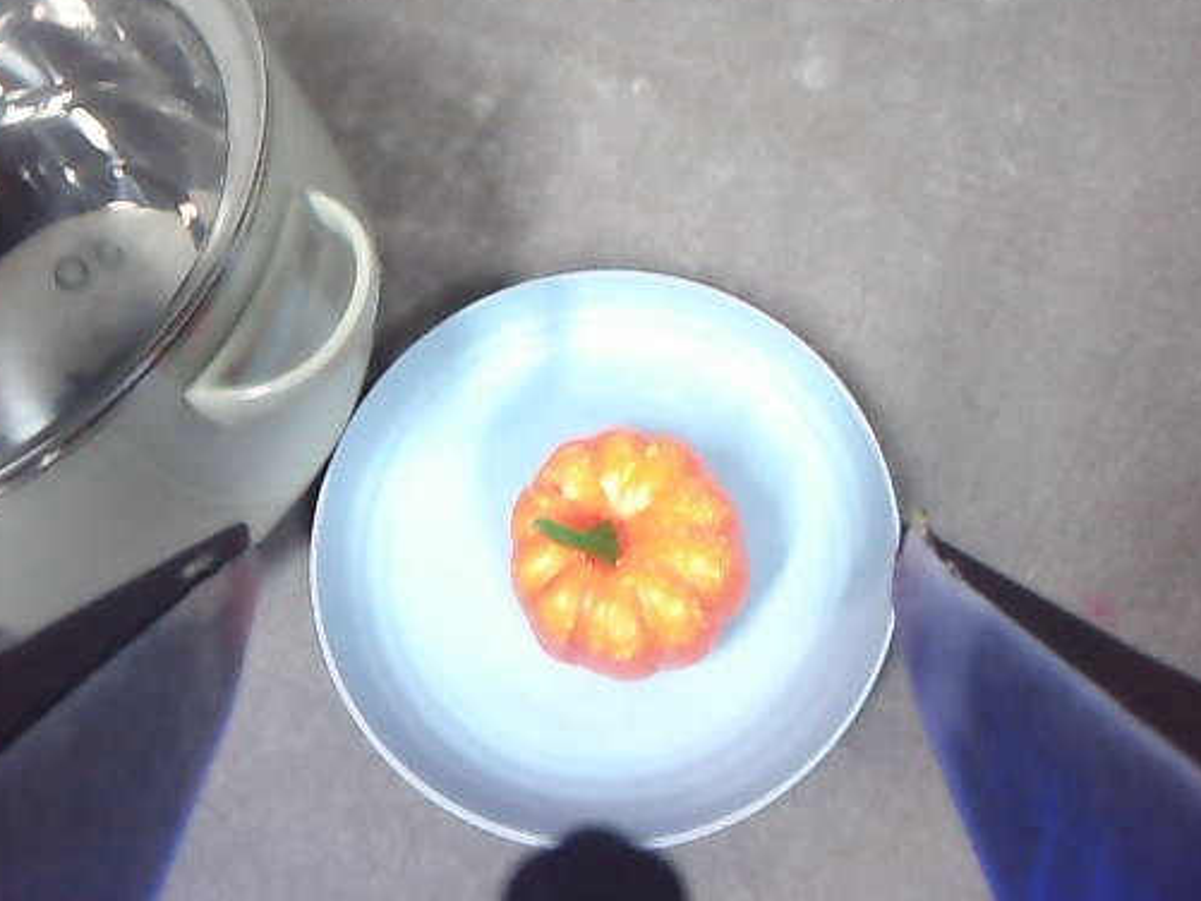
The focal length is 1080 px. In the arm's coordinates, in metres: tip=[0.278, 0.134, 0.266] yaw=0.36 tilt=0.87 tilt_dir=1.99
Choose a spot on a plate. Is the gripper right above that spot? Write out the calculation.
Plate: pixel (535, 744)
Going straight down, the gripper lands at: (623, 785)
Offset right in the picture ≈ -0.029 m
Offset up in the picture ≈ 0.013 m
Picture right, in the arm's axes = (cos(yaw), sin(yaw)) = (cos(0.36), sin(0.36)) = (0.936, 0.352)
Picture up, in the arm's axes = (-sin(yaw), cos(yaw)) = (-0.352, 0.936)
Move = offset right × picture right + offset up × picture up = -0.029 × (0.936, 0.352) + 0.013 × (-0.352, 0.936) = (-0.032, 0.002) m
Target = tip + move = (0.278, 0.134) + (-0.032, 0.002) = (0.246, 0.136) m
Length of the move = √((-0.032)² + 0.002²) = 0.032 m
Lined up (within 0.02 m)? 0.032 ≥ 0.02, so no
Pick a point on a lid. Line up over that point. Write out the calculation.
Lid: pixel (22, 180)
Going straight down, the gripper lands at: (623, 785)
Offset right in the picture ≈ -0.237 m
Offset up in the picture ≈ 0.221 m
Picture right, in the arm's axes = (cos(yaw), sin(yaw)) = (cos(0.36), sin(0.36)) = (0.936, 0.352)
Picture up, in the arm's axes = (-sin(yaw), cos(yaw)) = (-0.352, 0.936)
Move = offset right × picture right + offset up × picture up = -0.237 × (0.936, 0.352) + 0.221 × (-0.352, 0.936) = (-0.300, 0.123) m
Target = tip + move = (0.278, 0.134) + (-0.300, 0.123) = (-0.022, 0.257) m
Length of the move = √((-0.300)² + 0.123²) = 0.324 m
Lined up already (within 0.02 m)? 0.324 ≥ 0.02, so no
